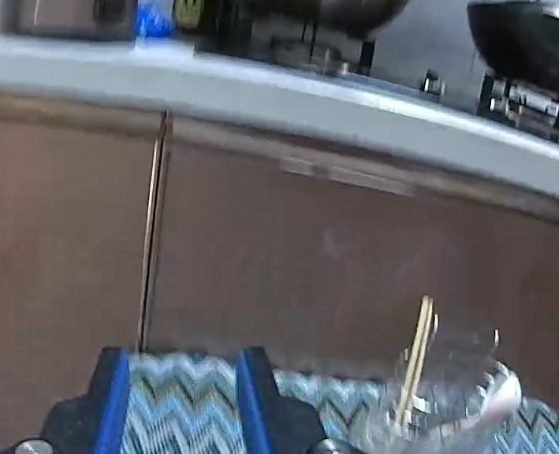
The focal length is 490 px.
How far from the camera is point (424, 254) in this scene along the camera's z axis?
0.521 m

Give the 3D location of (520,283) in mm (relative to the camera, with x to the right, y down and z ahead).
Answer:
(301, 66, 542)

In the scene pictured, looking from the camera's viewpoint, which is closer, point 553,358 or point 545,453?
point 545,453

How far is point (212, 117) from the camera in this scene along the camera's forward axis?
1.488 ft

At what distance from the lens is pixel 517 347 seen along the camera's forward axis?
1.922 ft

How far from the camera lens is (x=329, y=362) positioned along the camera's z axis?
22.96 inches

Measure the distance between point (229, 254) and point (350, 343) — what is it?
0.187 metres

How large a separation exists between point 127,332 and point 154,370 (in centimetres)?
6.6

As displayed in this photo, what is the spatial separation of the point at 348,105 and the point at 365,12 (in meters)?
0.273

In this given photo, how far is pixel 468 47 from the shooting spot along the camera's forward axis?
0.973 m

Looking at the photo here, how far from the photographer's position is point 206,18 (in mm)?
849

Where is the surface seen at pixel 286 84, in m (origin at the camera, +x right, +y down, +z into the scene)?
(0.009, -0.132, 0.438)

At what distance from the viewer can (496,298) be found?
0.550 metres

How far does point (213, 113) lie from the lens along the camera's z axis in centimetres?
44.8

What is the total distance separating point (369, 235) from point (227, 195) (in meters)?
0.155

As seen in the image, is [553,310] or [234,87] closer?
[234,87]

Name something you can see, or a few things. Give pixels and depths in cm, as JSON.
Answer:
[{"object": "zigzag cloth", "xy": [175, 429], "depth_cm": 45.6}]
